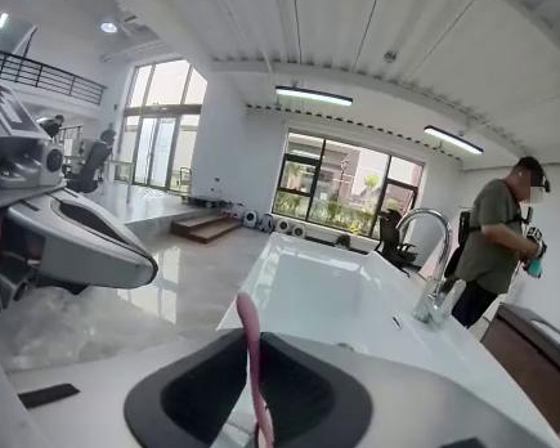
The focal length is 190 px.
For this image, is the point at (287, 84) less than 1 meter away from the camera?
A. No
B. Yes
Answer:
A
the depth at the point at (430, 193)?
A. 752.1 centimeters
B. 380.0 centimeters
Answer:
B
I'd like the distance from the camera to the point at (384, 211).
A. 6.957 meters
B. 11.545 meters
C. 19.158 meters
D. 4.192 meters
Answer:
D
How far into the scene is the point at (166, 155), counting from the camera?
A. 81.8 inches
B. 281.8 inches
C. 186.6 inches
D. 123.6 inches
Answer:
C
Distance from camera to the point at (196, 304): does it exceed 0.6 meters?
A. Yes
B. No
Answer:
A
